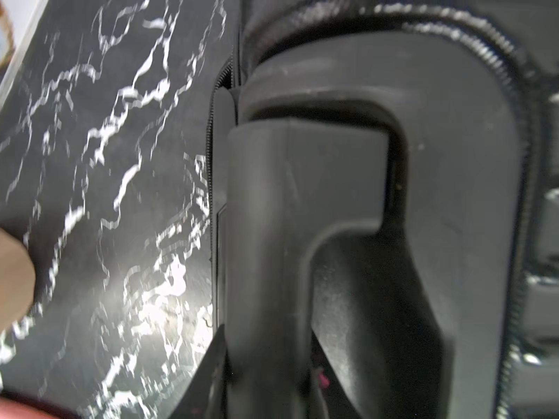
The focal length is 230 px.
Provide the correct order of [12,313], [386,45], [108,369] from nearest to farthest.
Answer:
[386,45] → [12,313] → [108,369]

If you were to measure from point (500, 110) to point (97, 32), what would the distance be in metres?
0.34

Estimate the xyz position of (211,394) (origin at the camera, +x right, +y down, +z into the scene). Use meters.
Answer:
(-0.019, 0.046, 0.063)

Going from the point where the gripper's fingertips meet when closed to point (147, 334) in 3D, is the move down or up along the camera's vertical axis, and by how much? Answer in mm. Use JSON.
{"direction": "down", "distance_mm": 82}

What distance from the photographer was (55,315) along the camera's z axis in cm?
24.4

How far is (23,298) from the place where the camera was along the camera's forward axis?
223 millimetres

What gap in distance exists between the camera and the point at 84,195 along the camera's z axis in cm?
24.1

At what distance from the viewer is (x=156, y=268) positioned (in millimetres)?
253

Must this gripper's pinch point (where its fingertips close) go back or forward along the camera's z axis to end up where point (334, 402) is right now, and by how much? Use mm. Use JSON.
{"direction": "back", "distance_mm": 35}

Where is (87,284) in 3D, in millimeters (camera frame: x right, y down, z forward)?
(-210, 76, 246)

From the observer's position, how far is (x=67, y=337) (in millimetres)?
246

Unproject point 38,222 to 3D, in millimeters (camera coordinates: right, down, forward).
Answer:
(-260, 13, 237)

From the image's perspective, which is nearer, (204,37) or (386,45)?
(386,45)

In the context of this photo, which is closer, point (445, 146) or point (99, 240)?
point (445, 146)

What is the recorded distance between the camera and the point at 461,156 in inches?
2.57

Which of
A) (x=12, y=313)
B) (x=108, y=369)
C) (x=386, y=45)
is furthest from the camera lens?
(x=108, y=369)

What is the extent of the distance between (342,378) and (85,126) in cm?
30.9

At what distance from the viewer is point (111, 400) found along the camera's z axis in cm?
25.6

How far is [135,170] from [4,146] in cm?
13.7

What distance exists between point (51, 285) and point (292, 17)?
1.094ft

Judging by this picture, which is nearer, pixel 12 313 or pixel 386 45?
pixel 386 45

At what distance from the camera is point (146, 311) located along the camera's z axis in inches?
10.02

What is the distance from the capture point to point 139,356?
10.08 inches

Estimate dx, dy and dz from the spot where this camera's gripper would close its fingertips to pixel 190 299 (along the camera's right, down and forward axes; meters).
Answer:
(-0.095, 0.045, 0.163)

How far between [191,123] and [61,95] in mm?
139

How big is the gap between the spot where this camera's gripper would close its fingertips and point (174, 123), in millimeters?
231

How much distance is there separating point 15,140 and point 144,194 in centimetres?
14.3
